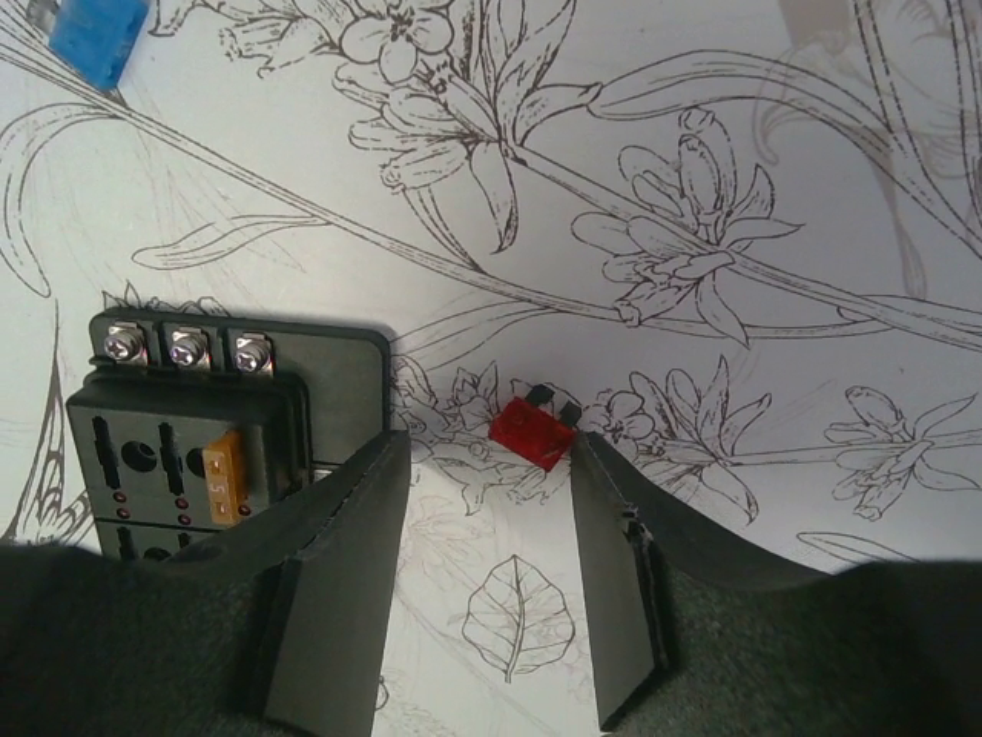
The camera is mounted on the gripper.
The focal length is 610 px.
**Is 0.06 m more than the distance from the fingertips to the blue fuse at 94,34? Answer yes or no.**
No.

**How far are the fingers' ends from the red fuse at 523,429, in m? Leave out the unit.**
0.013

